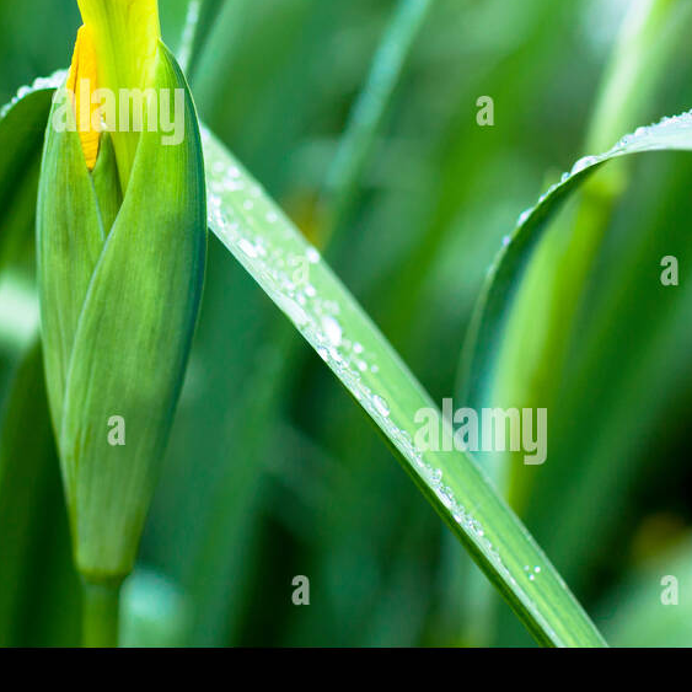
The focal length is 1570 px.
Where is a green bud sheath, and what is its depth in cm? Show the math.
Pixel: (118, 317)
Endpoints: (100, 581), (161, 44)
Span in pixels = sqrt((161 - 100)**2 + (581 - 44)**2) = 540 px
Real span ~ 6.4 cm
Distance = focal length * real span / span in pixels = 1570 * 6.4 / 540 = 18.6 cm
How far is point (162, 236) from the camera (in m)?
0.18
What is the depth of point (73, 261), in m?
0.19
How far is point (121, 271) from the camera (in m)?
0.18
